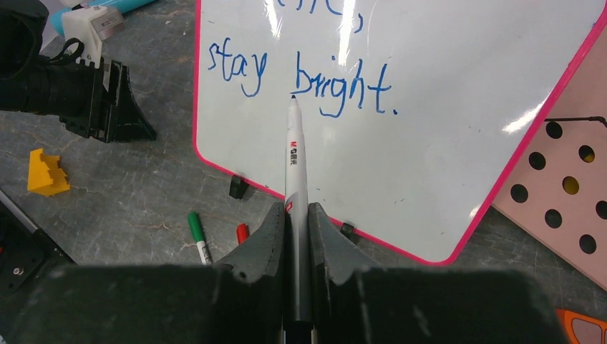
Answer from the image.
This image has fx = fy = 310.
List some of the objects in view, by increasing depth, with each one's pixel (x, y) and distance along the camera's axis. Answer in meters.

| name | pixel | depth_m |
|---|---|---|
| whiteboard with pink frame | [416, 113] | 0.278 |
| pink perforated board | [556, 191] | 0.316 |
| green marker | [195, 223] | 0.406 |
| yellow plastic block | [45, 178] | 0.438 |

